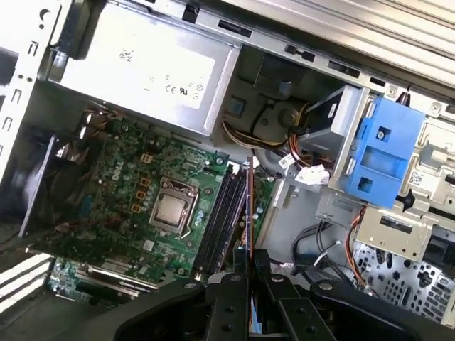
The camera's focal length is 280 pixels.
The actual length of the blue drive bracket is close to 8 centimeters.
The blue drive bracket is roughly 4 centimeters across.
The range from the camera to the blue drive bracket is 23 centimeters.
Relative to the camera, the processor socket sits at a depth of 37 centimeters.
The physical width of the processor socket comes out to 5 centimeters.
